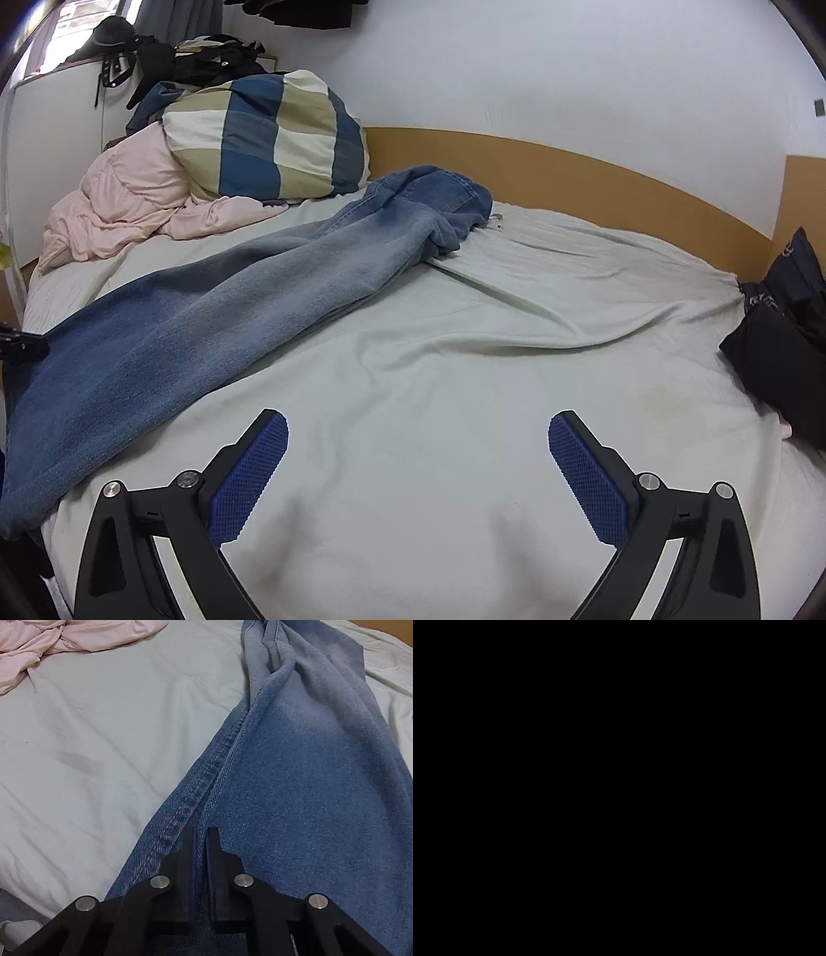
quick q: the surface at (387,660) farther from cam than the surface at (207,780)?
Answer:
Yep.
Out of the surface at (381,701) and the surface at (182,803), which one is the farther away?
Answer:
The surface at (381,701).
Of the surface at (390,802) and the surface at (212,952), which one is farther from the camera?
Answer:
The surface at (390,802).
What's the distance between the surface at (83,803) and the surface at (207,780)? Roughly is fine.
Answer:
10 centimeters.
